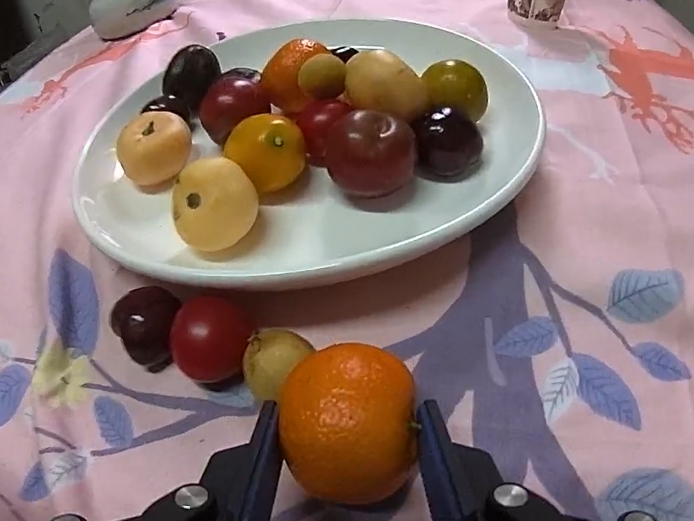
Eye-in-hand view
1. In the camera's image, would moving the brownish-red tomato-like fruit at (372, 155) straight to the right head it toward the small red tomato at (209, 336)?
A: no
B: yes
A
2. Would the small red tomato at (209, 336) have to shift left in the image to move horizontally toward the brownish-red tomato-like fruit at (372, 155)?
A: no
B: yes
A
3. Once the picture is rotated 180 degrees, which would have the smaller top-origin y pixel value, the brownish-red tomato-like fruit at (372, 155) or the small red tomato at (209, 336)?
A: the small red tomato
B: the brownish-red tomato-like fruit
A
